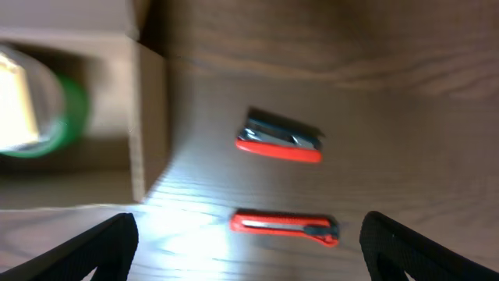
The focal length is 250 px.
### Suppose I mirror this picture across its vertical axis. Would the small yellow spiral notepad located at column 19, row 133 then appear on the left or right?
right

### To tow the box located at column 76, row 34 further from the centre of the photo, which side of it should the rope be tied to, left or right?
left

### Starting from the middle of the photo, should the arm slide left or right to avoid the box located at column 76, row 34?
right

